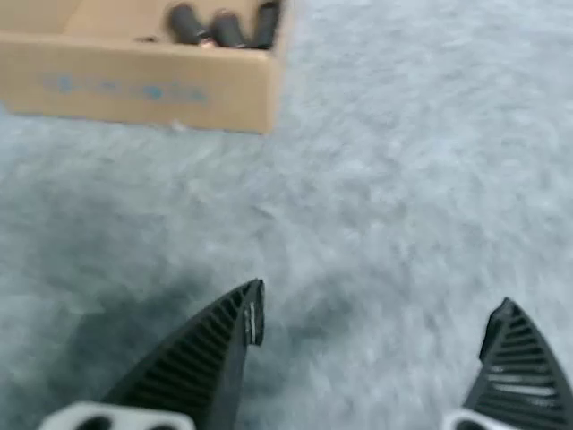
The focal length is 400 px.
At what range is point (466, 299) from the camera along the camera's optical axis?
0.562 feet

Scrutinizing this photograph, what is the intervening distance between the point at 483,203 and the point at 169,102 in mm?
163

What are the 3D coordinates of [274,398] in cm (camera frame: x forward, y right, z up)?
(15.3, -0.9, -6.9)

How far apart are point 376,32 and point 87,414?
26.2cm

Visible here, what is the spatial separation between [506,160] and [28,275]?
23.4cm

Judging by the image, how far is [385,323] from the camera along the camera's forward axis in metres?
0.167

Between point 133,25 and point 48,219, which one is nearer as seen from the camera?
point 48,219

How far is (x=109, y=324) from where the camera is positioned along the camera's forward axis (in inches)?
6.55

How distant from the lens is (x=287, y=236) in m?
0.187

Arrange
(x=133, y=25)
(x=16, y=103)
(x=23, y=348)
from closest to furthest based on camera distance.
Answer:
(x=23, y=348) < (x=16, y=103) < (x=133, y=25)

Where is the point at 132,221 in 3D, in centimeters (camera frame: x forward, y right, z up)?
(19.1, -7.8, -0.3)

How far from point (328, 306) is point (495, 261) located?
0.256 ft

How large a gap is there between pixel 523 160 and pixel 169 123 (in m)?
0.187

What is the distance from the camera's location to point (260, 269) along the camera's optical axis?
17.8 centimetres

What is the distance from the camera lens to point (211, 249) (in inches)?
7.21

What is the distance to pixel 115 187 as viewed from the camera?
20.1cm

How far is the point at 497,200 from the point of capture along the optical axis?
0.197m

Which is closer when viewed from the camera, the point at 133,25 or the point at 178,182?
the point at 178,182

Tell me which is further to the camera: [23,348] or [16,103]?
[16,103]

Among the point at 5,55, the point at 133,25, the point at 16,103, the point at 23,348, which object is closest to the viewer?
the point at 23,348

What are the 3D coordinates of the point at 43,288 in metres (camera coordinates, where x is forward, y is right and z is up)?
(0.174, -0.109, -0.031)

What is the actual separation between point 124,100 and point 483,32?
22.3 centimetres

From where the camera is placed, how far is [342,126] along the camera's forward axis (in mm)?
222
